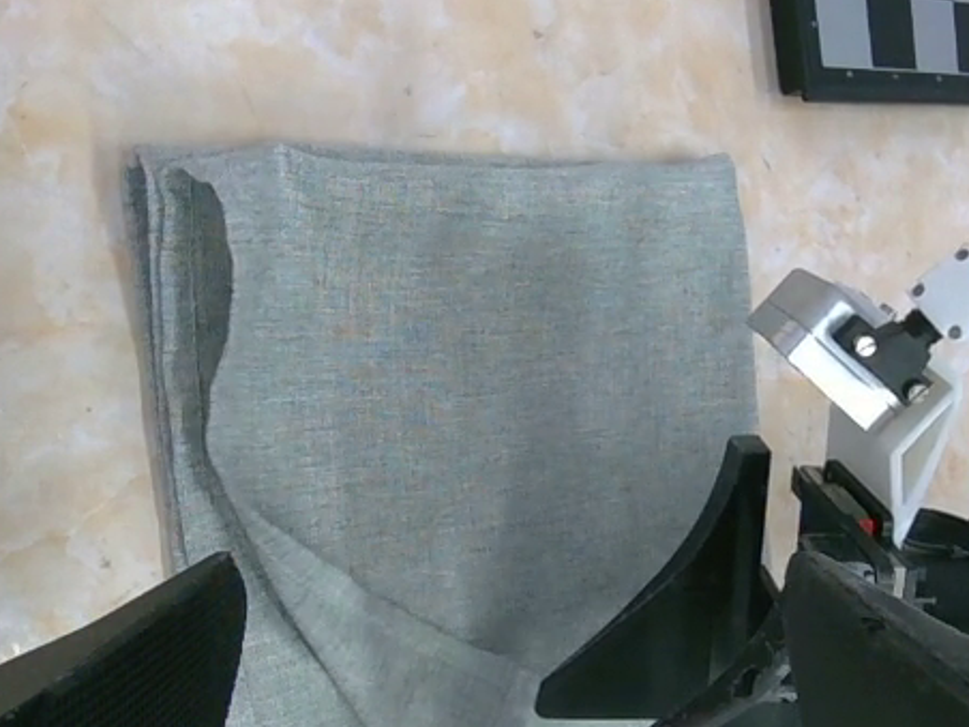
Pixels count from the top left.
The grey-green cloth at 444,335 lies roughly 195 millimeters from the fingertips.
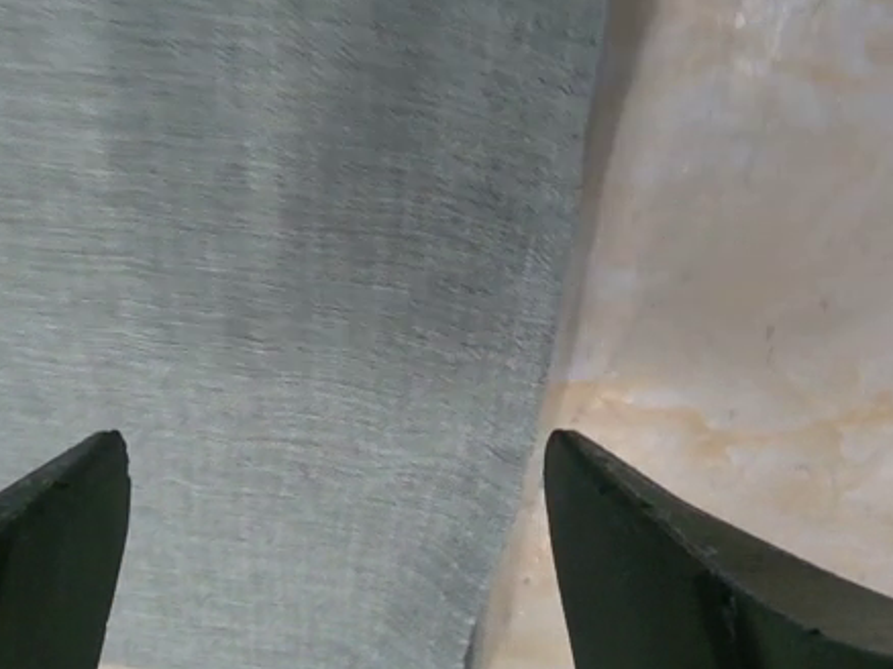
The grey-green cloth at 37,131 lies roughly 71 millimeters from the fingertips.
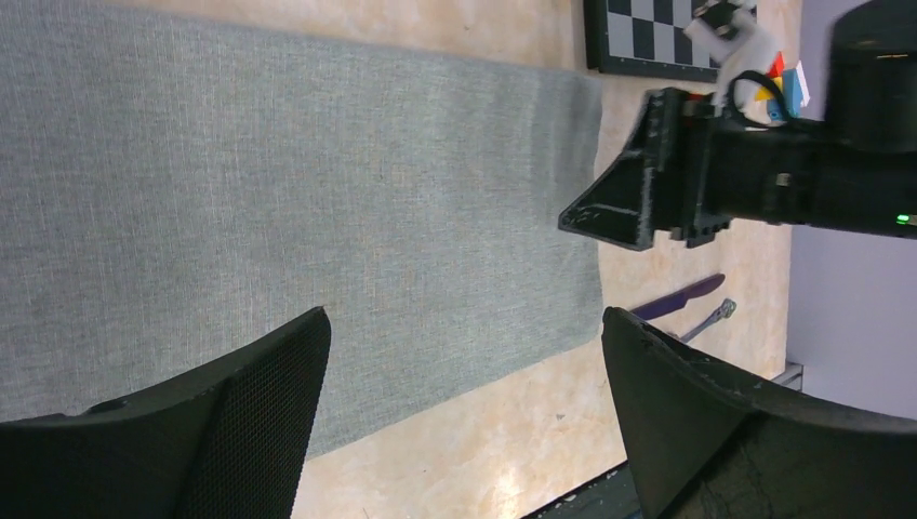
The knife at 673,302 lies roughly 447 millimeters from the fingertips.
